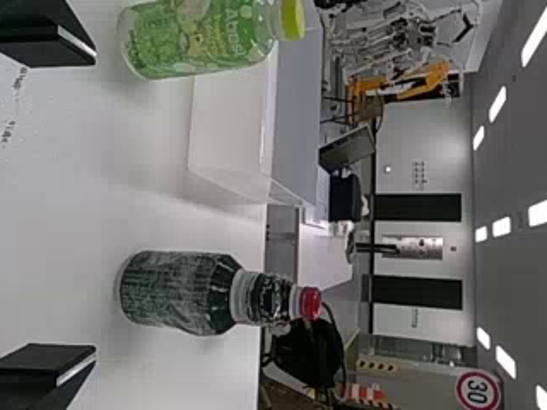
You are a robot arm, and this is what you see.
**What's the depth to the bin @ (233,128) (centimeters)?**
39.0 centimeters

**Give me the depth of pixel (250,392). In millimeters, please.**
588 millimeters

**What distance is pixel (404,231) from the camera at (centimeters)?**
686.8 centimeters

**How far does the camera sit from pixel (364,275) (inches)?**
279.2 inches

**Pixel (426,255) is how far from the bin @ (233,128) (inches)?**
278.4 inches

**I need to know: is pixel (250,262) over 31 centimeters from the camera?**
yes

